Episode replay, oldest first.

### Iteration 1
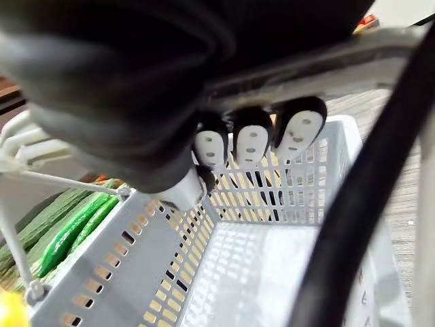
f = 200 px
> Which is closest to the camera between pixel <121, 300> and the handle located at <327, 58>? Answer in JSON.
{"value": "handle located at <327, 58>"}
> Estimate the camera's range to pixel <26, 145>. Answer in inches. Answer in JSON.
{"value_in": 4.7}
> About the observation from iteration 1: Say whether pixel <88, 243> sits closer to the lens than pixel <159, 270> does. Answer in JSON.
{"value": true}
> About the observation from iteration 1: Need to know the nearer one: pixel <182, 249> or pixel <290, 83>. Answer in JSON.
{"value": "pixel <290, 83>"}

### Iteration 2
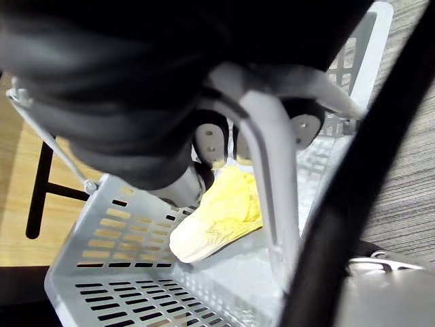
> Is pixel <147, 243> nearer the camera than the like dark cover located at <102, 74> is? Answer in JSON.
{"value": false}
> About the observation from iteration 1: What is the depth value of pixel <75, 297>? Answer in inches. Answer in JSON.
{"value_in": 7.5}
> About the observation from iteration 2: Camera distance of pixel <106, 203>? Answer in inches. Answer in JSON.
{"value_in": 10.3}
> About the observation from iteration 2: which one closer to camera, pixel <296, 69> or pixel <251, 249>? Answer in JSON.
{"value": "pixel <296, 69>"}
